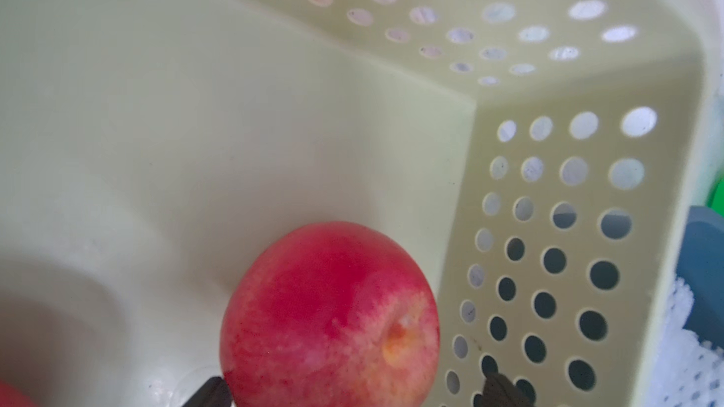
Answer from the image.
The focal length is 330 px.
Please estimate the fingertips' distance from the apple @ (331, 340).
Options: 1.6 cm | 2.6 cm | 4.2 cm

2.6 cm

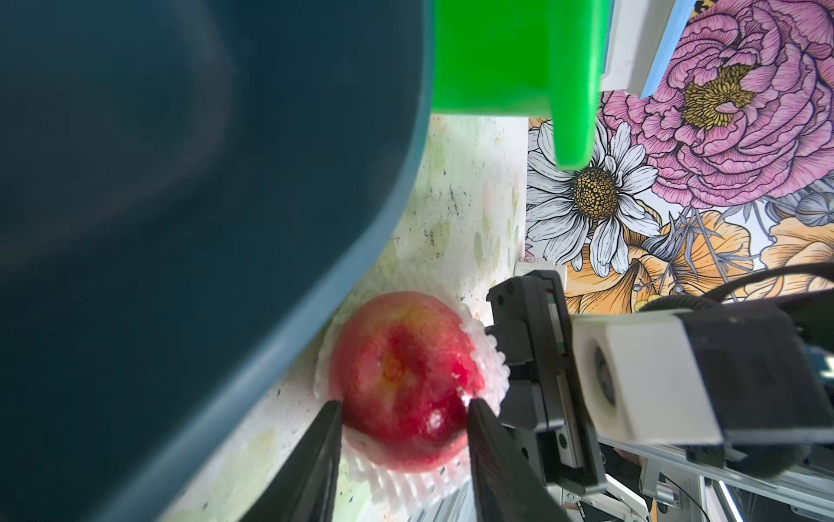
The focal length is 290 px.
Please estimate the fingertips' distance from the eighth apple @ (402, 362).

1.6 cm

